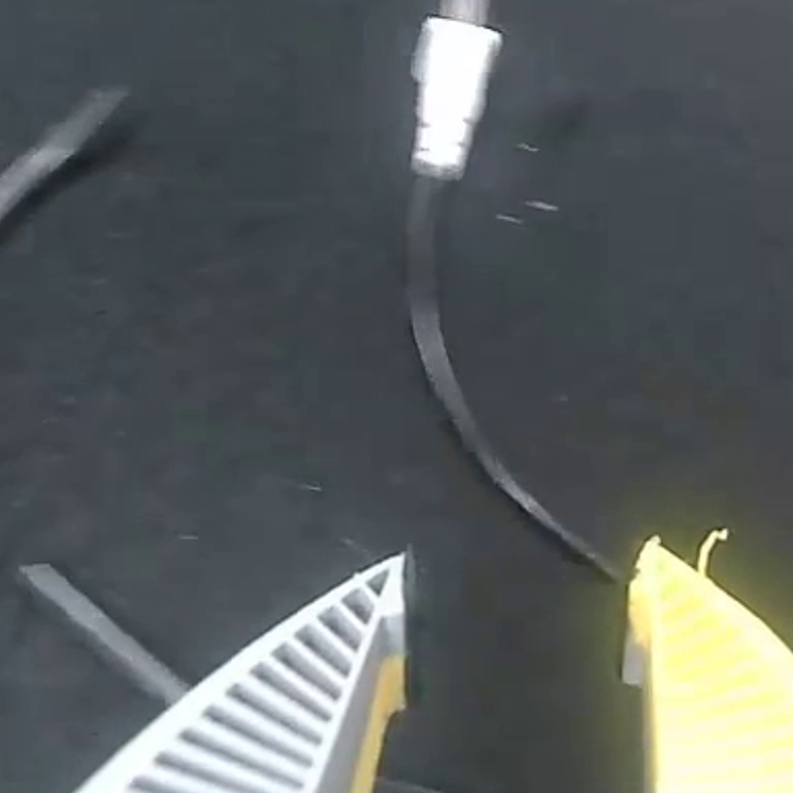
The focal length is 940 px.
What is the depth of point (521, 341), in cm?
23.3
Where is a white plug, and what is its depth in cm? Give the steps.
Position in the image: (457, 48)
Endpoints: (414, 74), (483, 92)
Size in the image = √((483 − 414)² + (92 − 74)²) = 71 px
Physical size ≈ 2.0 cm
Distance = focal length × physical size ÷ size in the image = 940 × 2.0 ÷ 71 = 26.5 cm
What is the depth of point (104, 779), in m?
0.083
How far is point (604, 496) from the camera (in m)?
0.218
